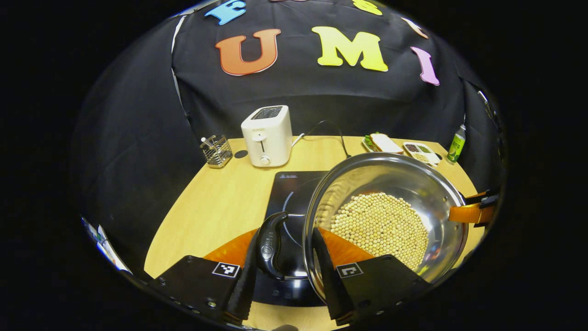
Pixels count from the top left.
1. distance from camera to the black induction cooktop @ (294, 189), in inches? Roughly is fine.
Its depth is about 12 in.
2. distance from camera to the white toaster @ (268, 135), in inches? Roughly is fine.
Its depth is about 14 in.
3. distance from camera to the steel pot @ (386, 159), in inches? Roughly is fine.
Its depth is about 8 in.
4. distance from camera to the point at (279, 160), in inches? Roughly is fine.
Its depth is about 16 in.
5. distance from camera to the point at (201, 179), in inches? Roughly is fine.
Its depth is about 16 in.
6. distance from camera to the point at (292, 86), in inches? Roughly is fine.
Its depth is about 21 in.
